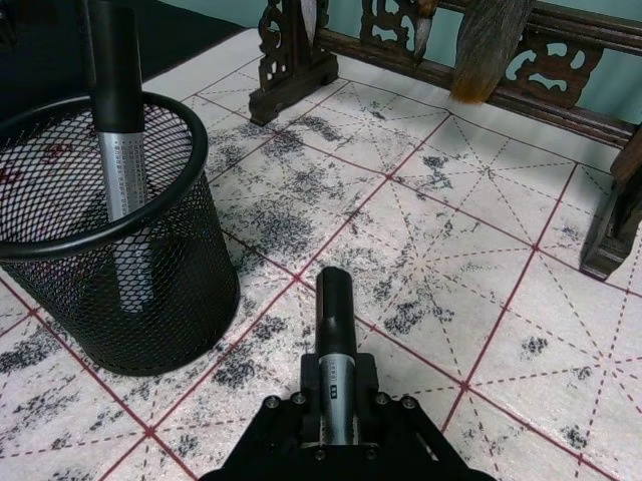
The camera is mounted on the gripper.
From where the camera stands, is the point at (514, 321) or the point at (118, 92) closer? The point at (118, 92).
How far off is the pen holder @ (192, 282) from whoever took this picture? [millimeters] About 163 millimeters.
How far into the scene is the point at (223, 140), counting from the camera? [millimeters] About 307 millimeters.
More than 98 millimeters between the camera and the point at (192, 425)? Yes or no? Yes.
